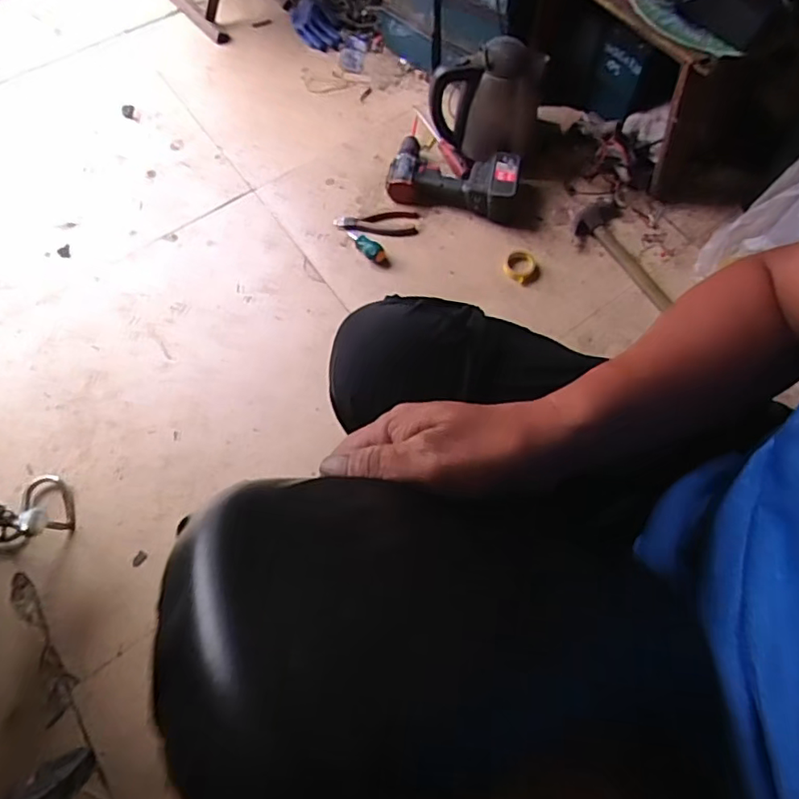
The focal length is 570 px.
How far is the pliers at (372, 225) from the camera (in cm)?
105.4
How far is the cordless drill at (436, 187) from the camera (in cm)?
108.2
